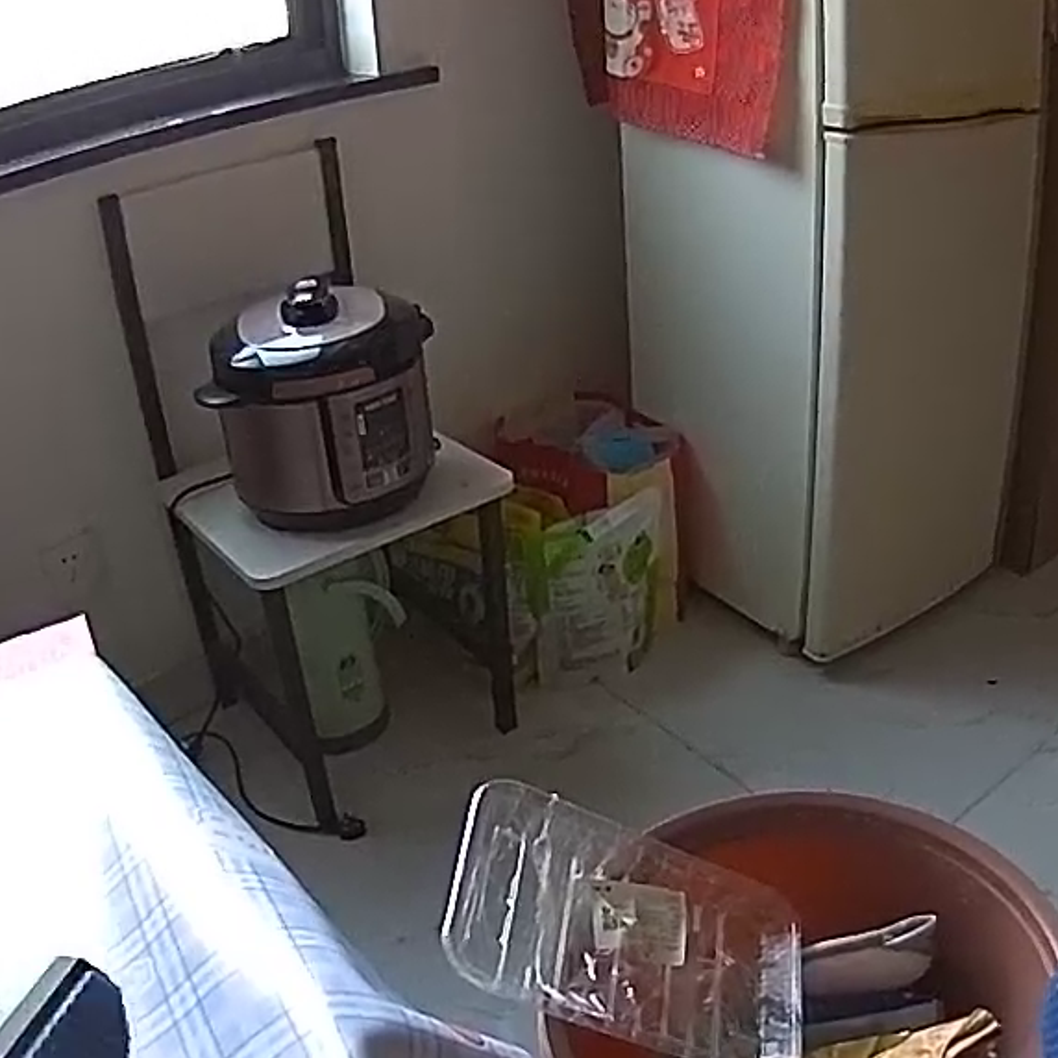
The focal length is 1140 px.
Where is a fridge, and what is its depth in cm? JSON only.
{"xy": [833, 293], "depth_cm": 147.1}
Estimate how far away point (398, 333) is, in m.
1.367
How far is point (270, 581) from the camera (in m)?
1.367
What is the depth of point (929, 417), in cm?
169.6
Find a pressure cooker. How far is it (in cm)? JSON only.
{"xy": [319, 376], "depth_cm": 129.9}
